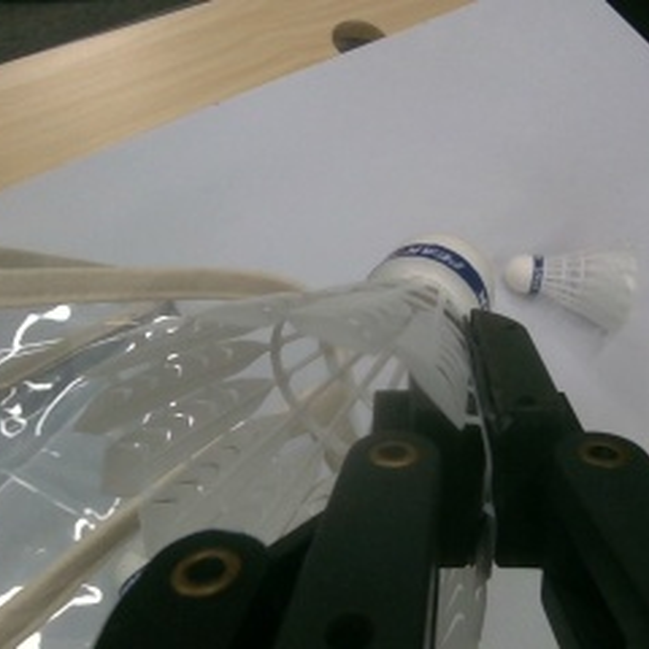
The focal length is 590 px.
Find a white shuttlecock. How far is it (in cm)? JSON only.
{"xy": [588, 277], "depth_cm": 36.8}
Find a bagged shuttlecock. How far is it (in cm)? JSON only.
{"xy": [14, 439], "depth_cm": 28.0}
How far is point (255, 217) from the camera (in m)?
0.363
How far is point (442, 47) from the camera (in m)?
0.470
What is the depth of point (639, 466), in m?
0.069
